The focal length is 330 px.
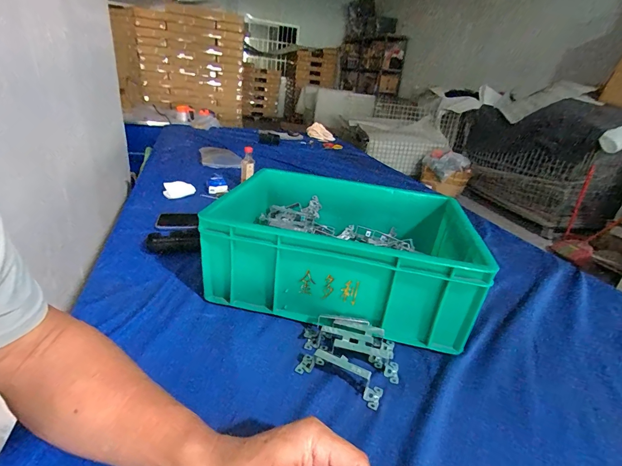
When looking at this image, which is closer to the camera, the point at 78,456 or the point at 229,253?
the point at 78,456

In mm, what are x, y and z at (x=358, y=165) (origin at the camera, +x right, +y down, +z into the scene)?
(230, -325, 1601)

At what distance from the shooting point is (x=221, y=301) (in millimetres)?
509

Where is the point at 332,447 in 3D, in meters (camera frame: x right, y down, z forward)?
(0.016, 0.165, 0.254)

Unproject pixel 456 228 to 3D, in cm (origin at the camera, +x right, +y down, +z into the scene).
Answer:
(26.1, -0.8, 59.3)

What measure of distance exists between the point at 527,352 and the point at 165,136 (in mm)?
1538

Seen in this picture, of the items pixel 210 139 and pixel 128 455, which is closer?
pixel 128 455

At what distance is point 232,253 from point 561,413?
1.511 ft

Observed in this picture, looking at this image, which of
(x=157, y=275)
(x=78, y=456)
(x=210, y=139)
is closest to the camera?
(x=78, y=456)

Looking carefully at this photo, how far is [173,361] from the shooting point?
1.488 feet

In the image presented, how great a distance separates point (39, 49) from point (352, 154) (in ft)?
3.920

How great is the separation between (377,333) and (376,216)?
293 mm

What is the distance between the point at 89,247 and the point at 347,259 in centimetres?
116.6

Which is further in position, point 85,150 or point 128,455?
point 85,150

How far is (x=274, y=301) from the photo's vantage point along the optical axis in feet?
1.629

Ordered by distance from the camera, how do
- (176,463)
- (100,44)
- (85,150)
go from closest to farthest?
(176,463) < (85,150) < (100,44)

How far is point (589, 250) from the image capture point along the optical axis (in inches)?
86.68

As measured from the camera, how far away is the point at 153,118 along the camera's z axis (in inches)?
73.39

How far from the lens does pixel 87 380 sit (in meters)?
0.302

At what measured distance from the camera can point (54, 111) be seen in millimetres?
961

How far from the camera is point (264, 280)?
0.488 metres

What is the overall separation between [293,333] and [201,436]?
21.5 cm

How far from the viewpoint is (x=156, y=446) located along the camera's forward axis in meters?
0.268
